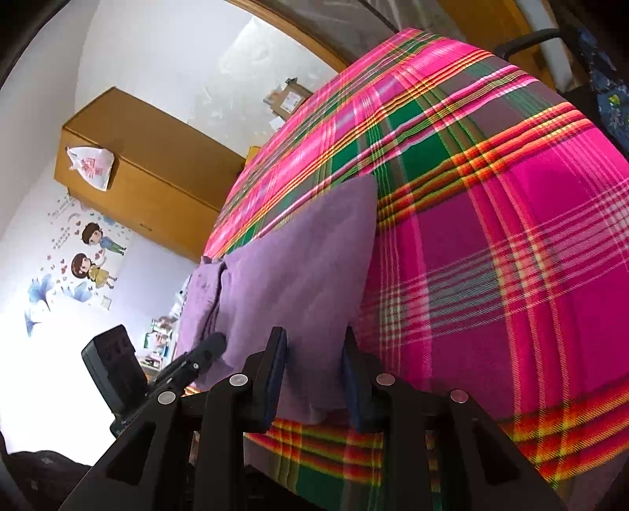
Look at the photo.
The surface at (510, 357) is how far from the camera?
6.4 centimeters.
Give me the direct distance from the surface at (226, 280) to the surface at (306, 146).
23.9 centimeters.
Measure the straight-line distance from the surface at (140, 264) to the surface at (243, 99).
151.9 centimeters.
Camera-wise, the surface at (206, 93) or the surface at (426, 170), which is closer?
The surface at (426, 170).
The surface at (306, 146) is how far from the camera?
35.2 centimeters.
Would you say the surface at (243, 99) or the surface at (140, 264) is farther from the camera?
The surface at (140, 264).
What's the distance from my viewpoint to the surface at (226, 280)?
28.5 centimeters.
